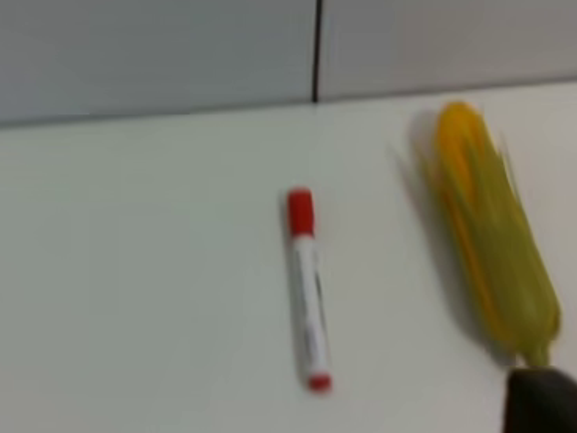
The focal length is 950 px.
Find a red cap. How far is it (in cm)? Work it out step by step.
Location: (300, 198)
Opposite edges: (298, 188), (302, 233)
Apparent span = sqrt((302 - 298)**2 + (233 - 188)**2) = 45 px
True span ~ 3.3 cm
Depth = focal length * true span / apparent span = 950 * 3.3 / 45 = 69.7 cm
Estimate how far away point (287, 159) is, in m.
0.691
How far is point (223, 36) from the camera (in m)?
0.643
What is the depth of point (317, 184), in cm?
67.9
